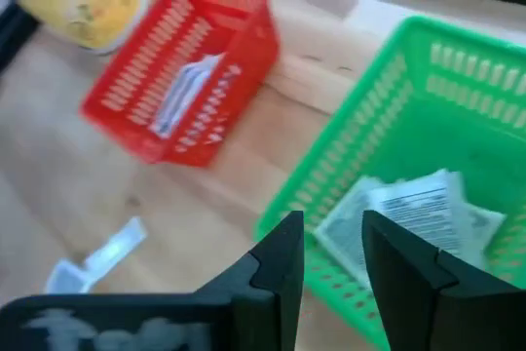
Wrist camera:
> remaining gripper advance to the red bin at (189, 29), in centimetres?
22.8 centimetres more.
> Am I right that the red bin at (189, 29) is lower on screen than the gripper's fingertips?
No.
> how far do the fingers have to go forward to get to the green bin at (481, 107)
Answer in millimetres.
The green bin at (481, 107) is 97 millimetres ahead.
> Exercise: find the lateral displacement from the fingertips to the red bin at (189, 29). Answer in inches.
4.9 inches left, approximately.
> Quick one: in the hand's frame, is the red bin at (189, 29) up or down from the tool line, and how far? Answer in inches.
Go 3.1 inches up.
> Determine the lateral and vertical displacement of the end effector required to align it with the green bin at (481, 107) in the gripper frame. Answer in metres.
It's 0.093 metres right and 0.026 metres up.
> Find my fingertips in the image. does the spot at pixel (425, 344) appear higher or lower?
In the image, the spot at pixel (425, 344) appears lower than the fingertips.
